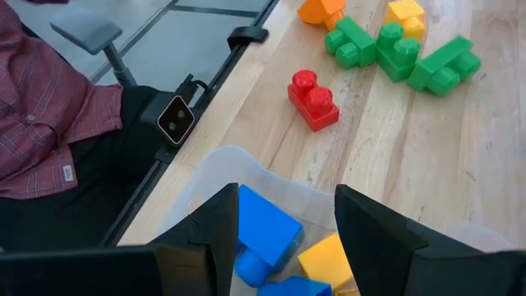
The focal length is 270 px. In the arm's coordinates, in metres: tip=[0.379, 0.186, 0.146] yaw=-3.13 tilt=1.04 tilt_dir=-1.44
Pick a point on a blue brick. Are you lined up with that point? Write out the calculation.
Blue brick: at (297, 284)
Spot straight below the gripper: (308, 262)
Gap right in the picture ≈ -0.008 m
Gap up in the picture ≈ -0.016 m
Picture right, in the arm's axes = (cos(yaw), sin(yaw)) = (cos(-3.13), sin(-3.13)) = (-1.000, -0.012)
Picture up, in the arm's axes = (-sin(yaw), cos(yaw)) = (0.012, -1.000)
Move = gap right × picture right + gap up × picture up = -0.008 × (-1.000, -0.012) + (-0.016) × (0.012, -1.000) = (0.008, 0.016) m
Target = tip + move = (0.379, 0.186) + (0.008, 0.016) = (0.387, 0.202) m
Length of the move = √(0.008² + 0.016²) = 0.018 m
Lined up (within 0.02 m)? 0.018 < 0.02, so yes
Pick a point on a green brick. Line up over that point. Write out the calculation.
Green brick: at (349, 42)
Spot straight below the gripper: (308, 262)
Gap right in the picture ≈ 0.076 m
Gap up in the picture ≈ 0.244 m
Picture right, in the arm's axes = (cos(yaw), sin(yaw)) = (cos(-3.13), sin(-3.13)) = (-1.000, -0.012)
Picture up, in the arm's axes = (-sin(yaw), cos(yaw)) = (0.012, -1.000)
Move = gap right × picture right + gap up × picture up = 0.076 × (-1.000, -0.012) + 0.244 × (0.012, -1.000) = (-0.073, -0.245) m
Target = tip + move = (0.379, 0.186) + (-0.073, -0.245) = (0.306, -0.059) m
Length of the move = √((-0.073)² + (-0.245)²) = 0.256 m
Lined up before the move (within 0.02 m)? 0.256 ≥ 0.02, so no
